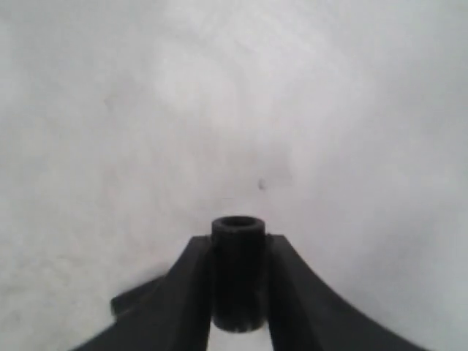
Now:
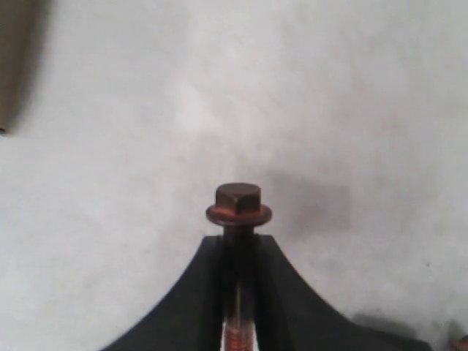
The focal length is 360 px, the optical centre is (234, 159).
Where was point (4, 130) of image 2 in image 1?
out of view
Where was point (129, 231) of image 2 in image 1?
out of view
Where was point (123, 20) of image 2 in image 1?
out of view
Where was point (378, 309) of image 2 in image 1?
out of view
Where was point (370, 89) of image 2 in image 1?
[153, 237]
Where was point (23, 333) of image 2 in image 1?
out of view
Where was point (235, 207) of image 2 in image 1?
moved
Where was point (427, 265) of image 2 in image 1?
out of view
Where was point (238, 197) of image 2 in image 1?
moved
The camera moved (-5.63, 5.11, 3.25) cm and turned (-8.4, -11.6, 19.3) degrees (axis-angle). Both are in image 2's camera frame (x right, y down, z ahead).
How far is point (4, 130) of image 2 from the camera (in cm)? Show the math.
Same point in image 1: out of view, so can't triangulate
Depth by eye ≈ 17.7 cm
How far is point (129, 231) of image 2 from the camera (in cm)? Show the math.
Same point in image 1: out of view, so can't triangulate
Depth by eye ≈ 17.9 cm
